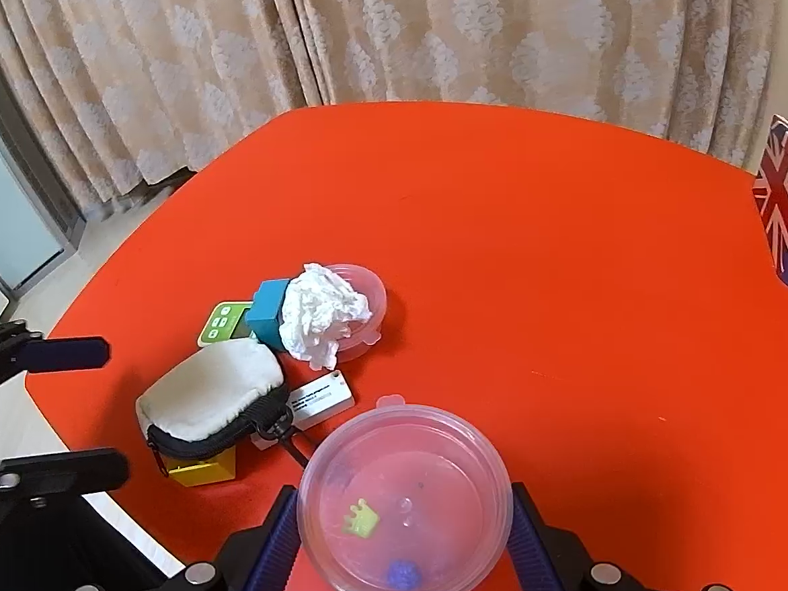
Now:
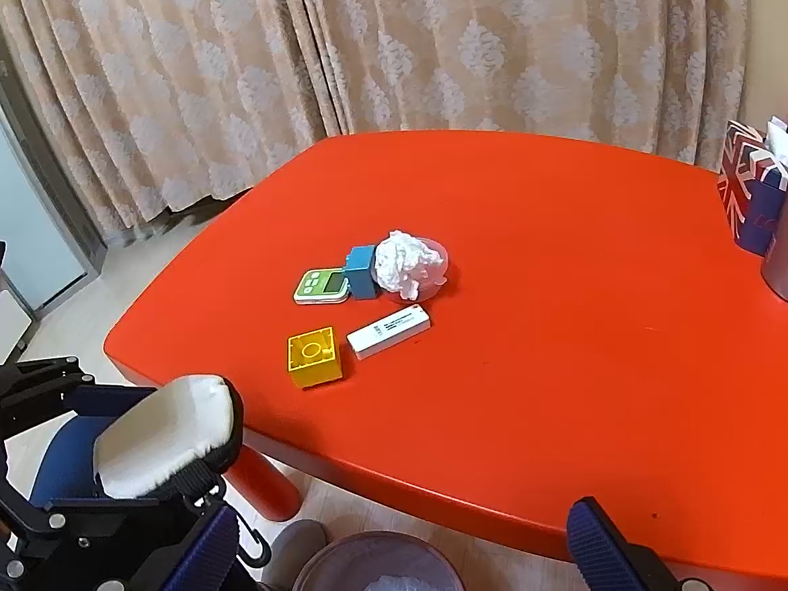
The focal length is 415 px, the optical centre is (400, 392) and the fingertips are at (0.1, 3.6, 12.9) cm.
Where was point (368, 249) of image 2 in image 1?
[280, 288]
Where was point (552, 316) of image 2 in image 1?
[529, 393]
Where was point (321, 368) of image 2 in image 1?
[203, 472]
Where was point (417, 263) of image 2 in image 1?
[331, 322]
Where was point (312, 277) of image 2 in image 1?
[221, 314]
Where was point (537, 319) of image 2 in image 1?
[507, 398]
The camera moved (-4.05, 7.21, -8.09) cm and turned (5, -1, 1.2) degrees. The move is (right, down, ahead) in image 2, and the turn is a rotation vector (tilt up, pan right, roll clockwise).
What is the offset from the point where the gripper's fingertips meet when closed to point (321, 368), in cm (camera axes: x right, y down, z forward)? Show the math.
Same point in image 1: (203, 472)
Lens distortion: large, but it mostly cancels out here
With the camera's turn undone = (203, 472) rotated by (-5, 1, -1.2) degrees = (210, 514)
Disparity in y = 514 - 368 = 146 px
Pixels from centre = 514 - 392 = 122 px
Depth = (focal length · move down - pixels from centre · move ahead) / disparity = (415 · 7.21 - 122 · (-8.09)) / 146 = (2992.15 - (-986.98)) / 146 = 3979.13 / 146 = 27.3 cm
Right of the camera = (x - centre x) · depth / focal length = (321 - 400) · 27.3 / 415 = -5.2 cm
Down from the camera = (y - centre y) · depth / focal length = (368 - 392) · 27.3 / 415 = -1.6 cm
From the fingertips = (right, down, depth) - fingertips = (-5.2, -1.6, 27.3) - (0.1, 3.6, 12.9) = (-5.3, -5.2, 14.4) cm
Is that point where the fingertips would close? no
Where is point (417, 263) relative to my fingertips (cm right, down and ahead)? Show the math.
Same point in image 1: (331, 322)
Lens distortion: small
With the camera's turn undone = (331, 322) rotated by (-5, 1, -1.2) degrees = (338, 360)
Disparity in y = 360 - 263 = 97 px
Pixels from centre = 360 - 392 = -32 px
Depth = (focal length · move down - pixels from centre · move ahead) / disparity = (415 · 7.21 - (-32) · (-8.09)) / 97 = (2992.15 - 258.88) / 97 = 2733.27 / 97 = 28.2 cm
Right of the camera ≈ 1.2 cm
Down from the camera ≈ -9.0 cm
From the fingertips = (right, down, depth) - fingertips = (1.2, -9.0, 28.2) - (0.1, 3.6, 12.9) = (1.1, -12.6, 15.3) cm
Is that point where the fingertips would close? no
